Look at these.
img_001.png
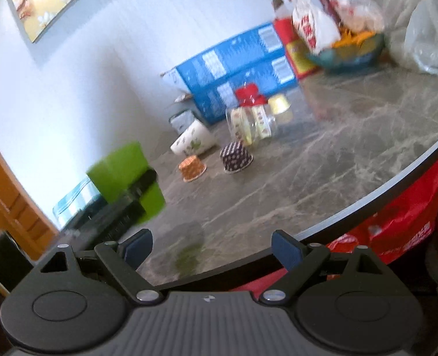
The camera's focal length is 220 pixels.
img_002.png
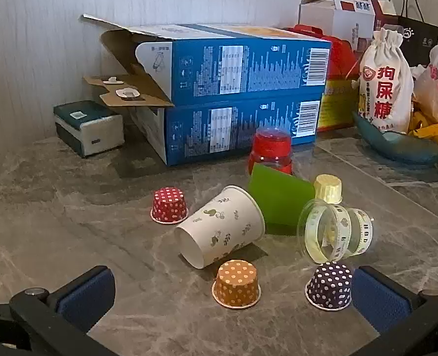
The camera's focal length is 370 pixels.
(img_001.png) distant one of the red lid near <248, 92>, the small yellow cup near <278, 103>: The red lid.
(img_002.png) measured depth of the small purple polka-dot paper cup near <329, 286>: 315 millimeters.
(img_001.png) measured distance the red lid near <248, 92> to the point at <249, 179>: 291 millimeters.
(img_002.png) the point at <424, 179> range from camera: 565 millimeters.
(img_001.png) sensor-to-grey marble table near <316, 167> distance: 220 millimeters.
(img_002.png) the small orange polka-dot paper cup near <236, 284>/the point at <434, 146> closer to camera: The small orange polka-dot paper cup near <236, 284>.
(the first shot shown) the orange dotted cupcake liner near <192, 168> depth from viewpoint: 358 millimeters.
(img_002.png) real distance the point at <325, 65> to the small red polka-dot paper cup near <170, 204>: 386 millimeters.
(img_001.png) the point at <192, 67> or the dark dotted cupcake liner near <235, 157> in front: The dark dotted cupcake liner near <235, 157>.
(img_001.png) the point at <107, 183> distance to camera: 190 millimeters.
